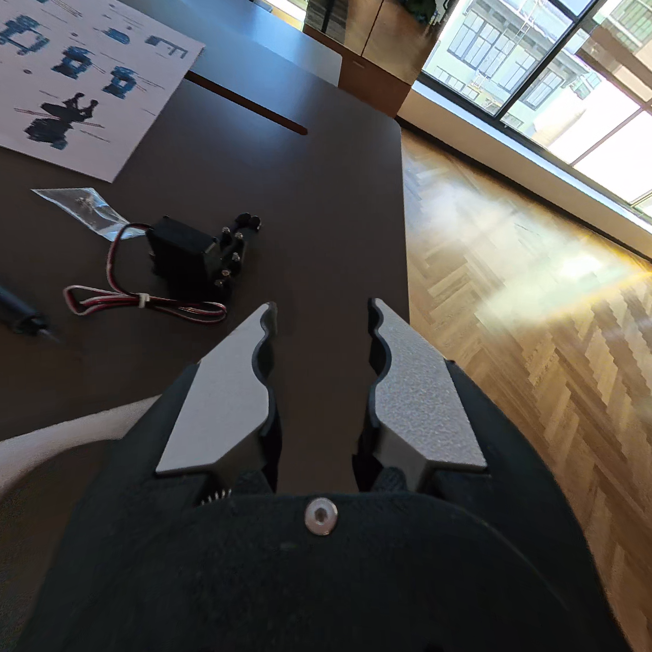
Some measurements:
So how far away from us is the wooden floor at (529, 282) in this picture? 2542 millimetres
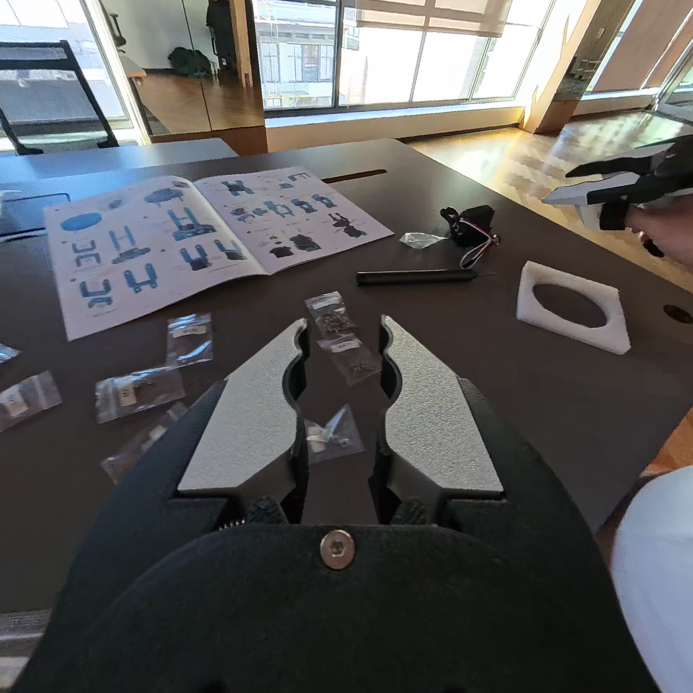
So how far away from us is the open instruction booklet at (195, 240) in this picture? 372 millimetres
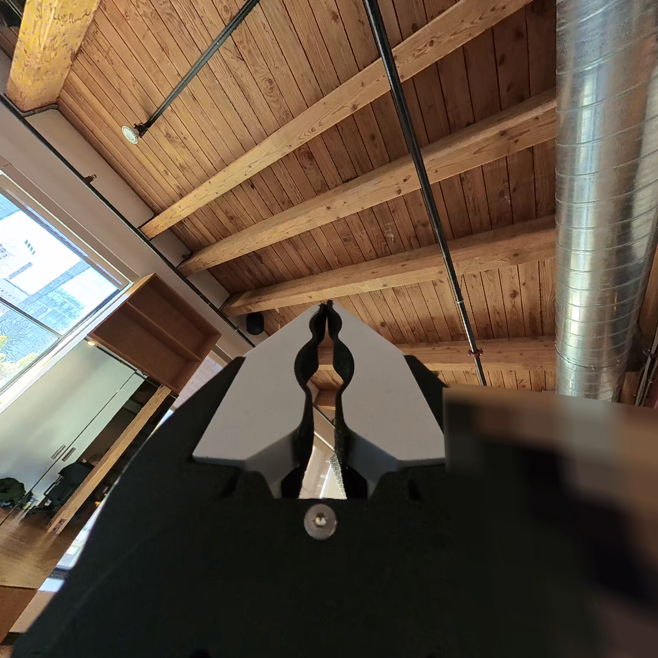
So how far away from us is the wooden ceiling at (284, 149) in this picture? 1772 millimetres
